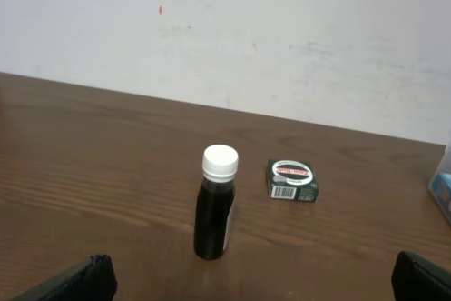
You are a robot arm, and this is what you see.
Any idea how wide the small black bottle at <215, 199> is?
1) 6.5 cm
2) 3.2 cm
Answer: 2)
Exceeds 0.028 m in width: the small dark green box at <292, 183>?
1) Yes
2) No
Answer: 1)
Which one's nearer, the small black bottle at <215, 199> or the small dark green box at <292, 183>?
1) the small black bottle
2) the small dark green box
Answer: 1)
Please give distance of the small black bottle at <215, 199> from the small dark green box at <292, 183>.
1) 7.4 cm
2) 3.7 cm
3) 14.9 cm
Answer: 3)
